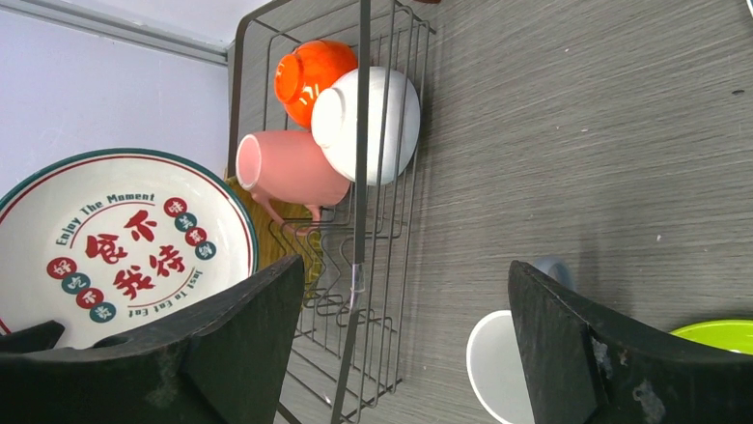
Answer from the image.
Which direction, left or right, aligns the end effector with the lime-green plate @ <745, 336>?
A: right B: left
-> A
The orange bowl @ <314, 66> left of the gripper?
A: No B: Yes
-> B
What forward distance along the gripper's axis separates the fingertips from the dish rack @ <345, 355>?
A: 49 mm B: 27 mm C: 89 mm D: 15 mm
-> A
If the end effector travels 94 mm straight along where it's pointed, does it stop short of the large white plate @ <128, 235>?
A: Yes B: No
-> A
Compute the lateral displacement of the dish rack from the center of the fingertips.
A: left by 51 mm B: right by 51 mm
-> A
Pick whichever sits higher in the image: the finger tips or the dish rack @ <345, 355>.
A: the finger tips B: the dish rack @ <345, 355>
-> A
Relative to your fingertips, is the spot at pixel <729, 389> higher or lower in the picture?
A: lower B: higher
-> A
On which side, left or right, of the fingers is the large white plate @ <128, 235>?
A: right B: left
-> B
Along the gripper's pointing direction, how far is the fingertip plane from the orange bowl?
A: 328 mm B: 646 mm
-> A
